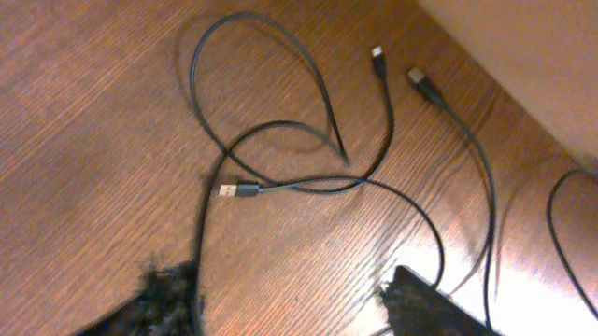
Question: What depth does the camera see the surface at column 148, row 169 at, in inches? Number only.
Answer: 9.3

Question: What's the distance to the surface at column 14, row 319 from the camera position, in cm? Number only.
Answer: 20.6

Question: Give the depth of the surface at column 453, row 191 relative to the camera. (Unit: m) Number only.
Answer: 0.290

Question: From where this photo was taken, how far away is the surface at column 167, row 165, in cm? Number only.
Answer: 24.0

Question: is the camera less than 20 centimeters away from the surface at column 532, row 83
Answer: no

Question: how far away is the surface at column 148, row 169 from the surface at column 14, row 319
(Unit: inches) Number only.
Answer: 5.2

